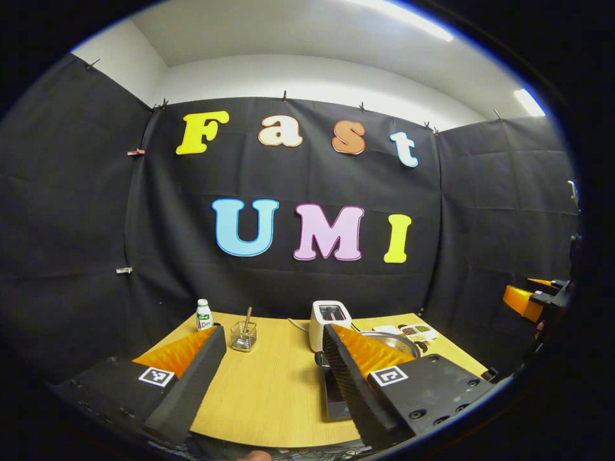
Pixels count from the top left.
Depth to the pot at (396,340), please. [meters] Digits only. 0.504
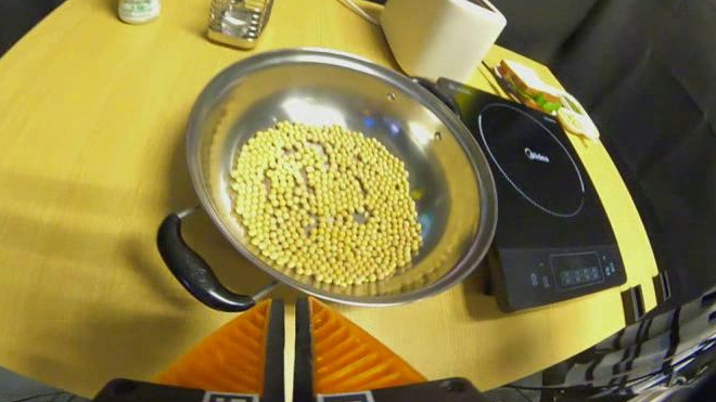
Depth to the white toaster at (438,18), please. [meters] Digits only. 0.401
